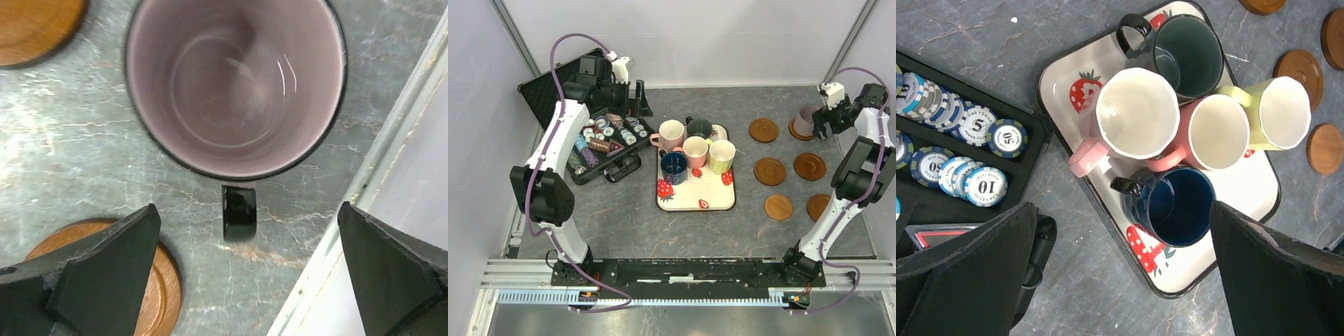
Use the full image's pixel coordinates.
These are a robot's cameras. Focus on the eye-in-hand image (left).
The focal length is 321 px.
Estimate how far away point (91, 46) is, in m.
0.20
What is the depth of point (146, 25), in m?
0.12
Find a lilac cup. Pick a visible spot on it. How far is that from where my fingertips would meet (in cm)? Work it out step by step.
Where the fingertips would meet: at (248, 212), depth ≈ 15.0 cm
Lilac cup: at (235, 79), depth ≈ 20.9 cm
Forward = object depth - fingertip depth = 20.9 - 15.0 = 5.9 cm
Right of the fingertips ≈ -0.9 cm
Down from the fingertips ≈ -8.0 cm
Straight-line distance = √(forward² + right² + down²) = √(5.9² + (-0.9)² + (-8.0)²) = 10.0 cm
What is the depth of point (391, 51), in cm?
22.9
